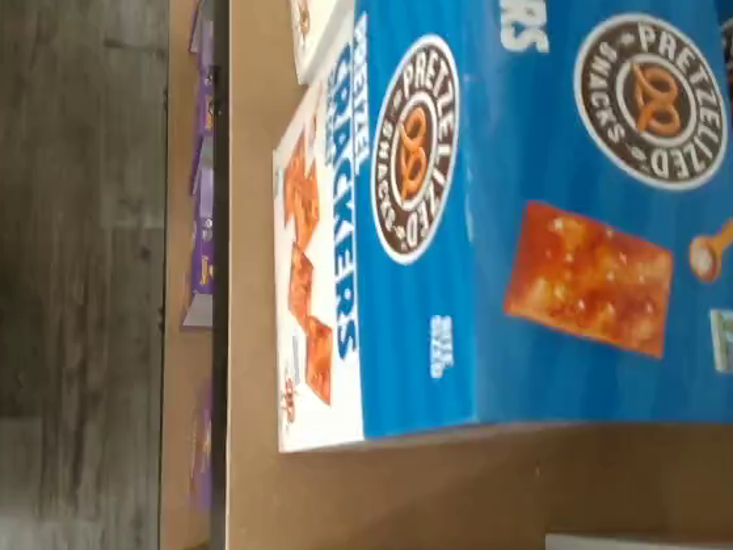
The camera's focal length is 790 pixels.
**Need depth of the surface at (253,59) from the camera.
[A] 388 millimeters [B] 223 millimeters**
A

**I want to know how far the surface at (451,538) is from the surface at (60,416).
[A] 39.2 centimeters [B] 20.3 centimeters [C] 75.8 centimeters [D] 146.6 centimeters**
C

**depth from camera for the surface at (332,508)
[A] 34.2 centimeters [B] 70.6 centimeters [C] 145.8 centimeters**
A

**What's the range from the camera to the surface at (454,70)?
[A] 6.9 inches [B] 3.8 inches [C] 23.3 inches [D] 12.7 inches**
A

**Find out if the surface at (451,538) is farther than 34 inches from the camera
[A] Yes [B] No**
B

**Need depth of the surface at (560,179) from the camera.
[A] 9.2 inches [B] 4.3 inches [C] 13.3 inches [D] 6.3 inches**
D

